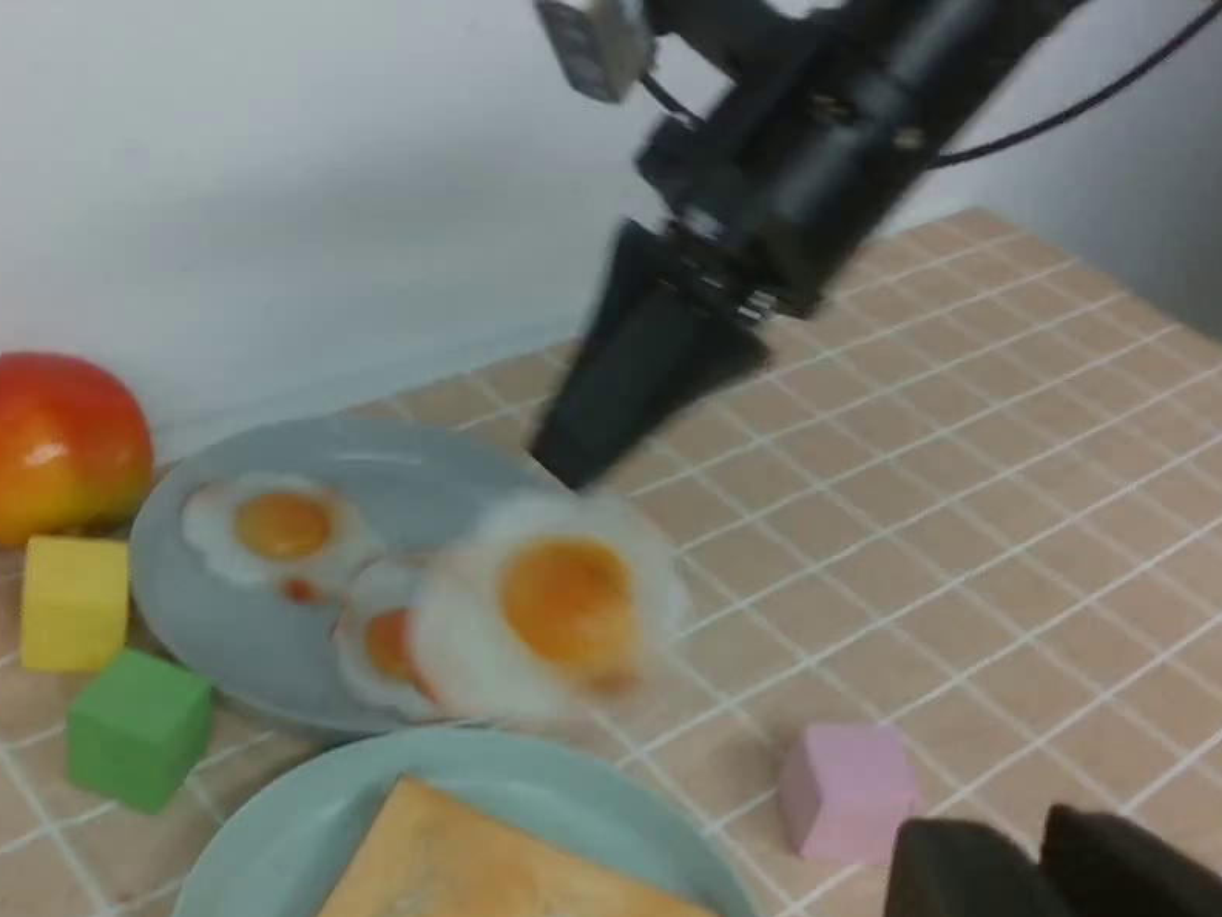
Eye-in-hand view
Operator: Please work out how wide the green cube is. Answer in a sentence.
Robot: Measured across, the green cube comes to 0.048 metres.
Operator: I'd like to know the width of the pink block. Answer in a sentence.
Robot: In reality, the pink block is 0.047 metres wide.
